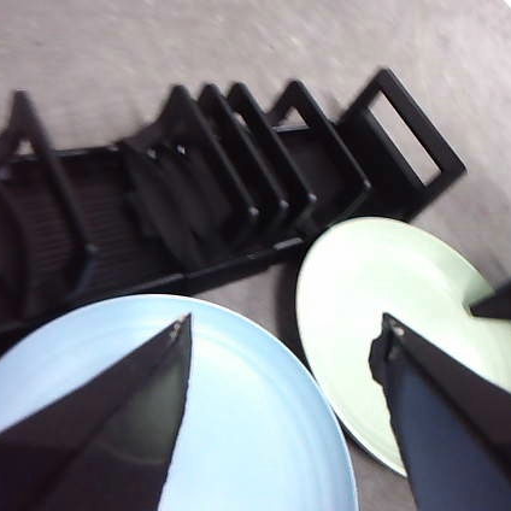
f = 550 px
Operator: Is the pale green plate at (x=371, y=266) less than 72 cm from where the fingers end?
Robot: yes
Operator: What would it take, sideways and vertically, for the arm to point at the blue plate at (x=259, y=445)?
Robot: 1.6 cm left and 15.5 cm down
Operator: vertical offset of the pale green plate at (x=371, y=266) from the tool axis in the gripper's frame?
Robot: 11.2 cm down
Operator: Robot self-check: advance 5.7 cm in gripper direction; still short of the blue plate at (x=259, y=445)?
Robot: yes
